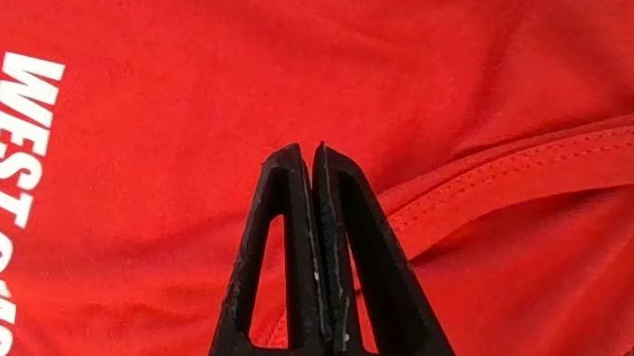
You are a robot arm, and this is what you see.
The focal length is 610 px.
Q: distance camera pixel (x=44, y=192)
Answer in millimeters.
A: approx. 206 mm
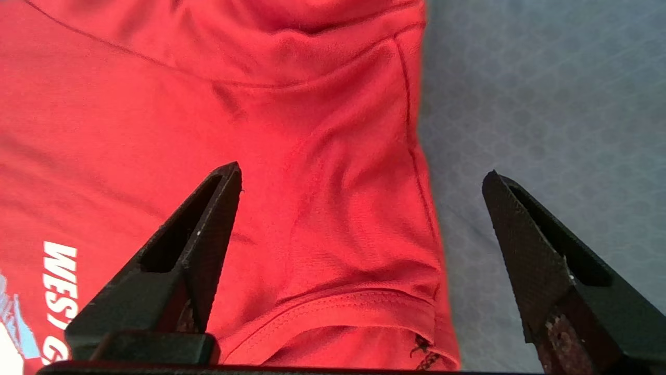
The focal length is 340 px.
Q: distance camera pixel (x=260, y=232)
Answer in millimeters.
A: approx. 160 mm
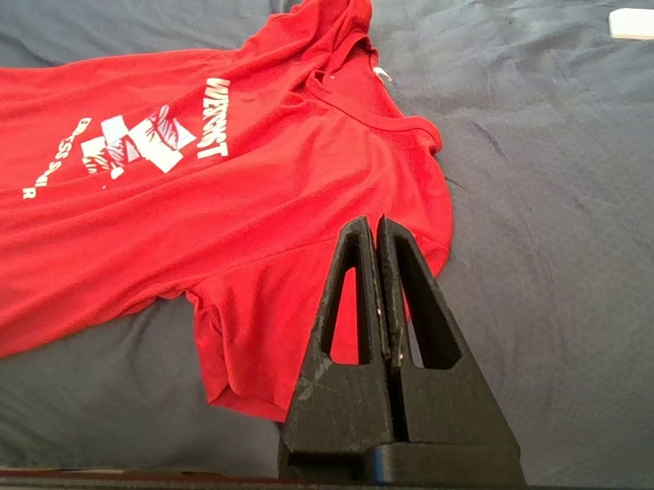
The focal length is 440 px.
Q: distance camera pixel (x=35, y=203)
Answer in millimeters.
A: approx. 333 mm
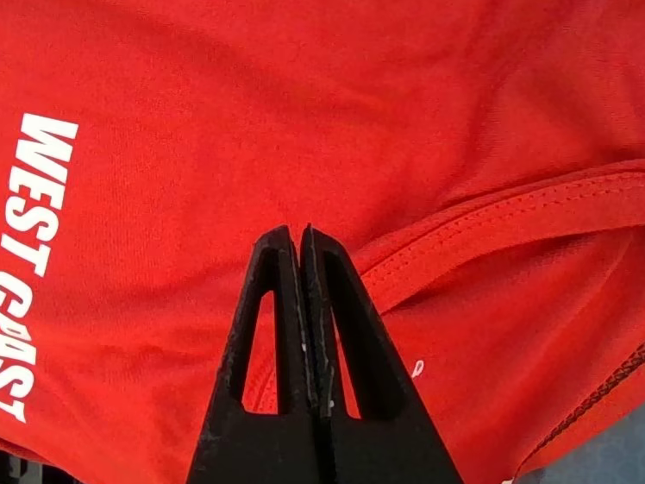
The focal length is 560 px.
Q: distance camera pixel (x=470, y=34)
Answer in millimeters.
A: approx. 167 mm
